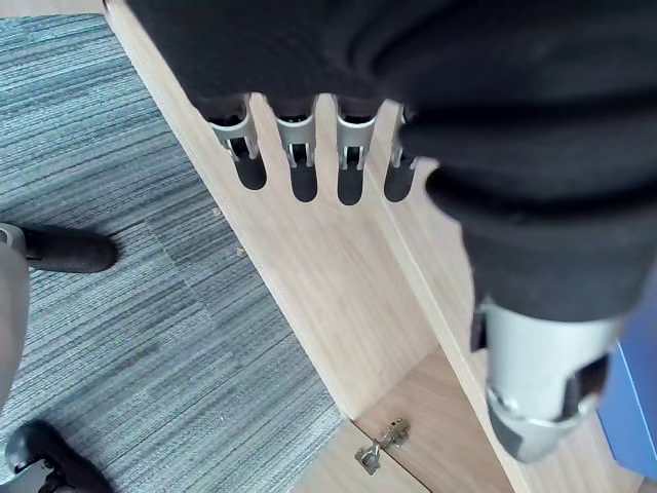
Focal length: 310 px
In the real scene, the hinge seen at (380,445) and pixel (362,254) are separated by 34.0 centimetres, point to point.
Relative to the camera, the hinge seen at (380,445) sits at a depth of 52.5 centimetres.
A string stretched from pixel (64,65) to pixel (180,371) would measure 53.6 centimetres.
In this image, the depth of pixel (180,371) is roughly 54.1 centimetres.
